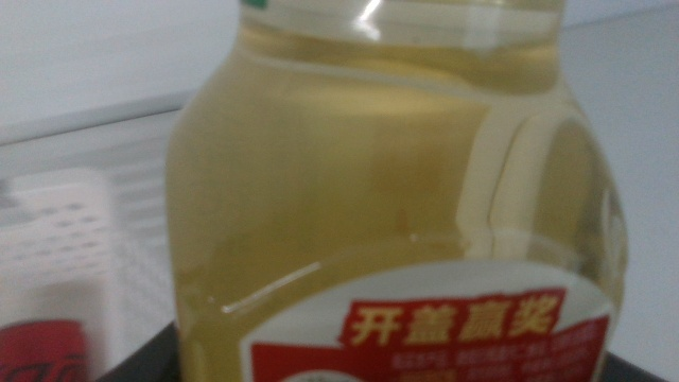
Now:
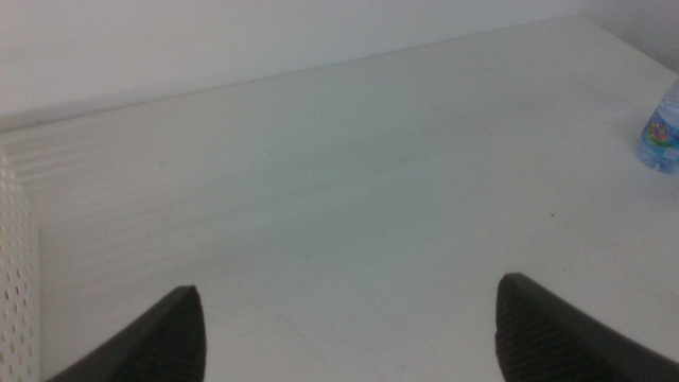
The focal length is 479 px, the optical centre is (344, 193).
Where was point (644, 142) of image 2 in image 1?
out of view
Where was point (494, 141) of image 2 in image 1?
out of view
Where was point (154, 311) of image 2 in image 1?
on the gripper
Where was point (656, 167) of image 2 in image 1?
out of view
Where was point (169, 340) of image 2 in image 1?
on the gripper
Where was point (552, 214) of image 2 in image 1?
out of view
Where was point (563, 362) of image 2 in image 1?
on the gripper
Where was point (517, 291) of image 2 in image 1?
on the gripper
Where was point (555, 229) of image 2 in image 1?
out of view
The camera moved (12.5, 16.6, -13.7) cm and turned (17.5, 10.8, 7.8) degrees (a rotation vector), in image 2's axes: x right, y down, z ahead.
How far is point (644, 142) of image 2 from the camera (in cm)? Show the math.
Same point in image 1: out of view, so can't triangulate
Estimated depth ≈ 55.0 cm
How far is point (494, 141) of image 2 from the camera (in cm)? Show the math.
Same point in image 1: out of view, so can't triangulate
Estimated depth ≈ 58.2 cm
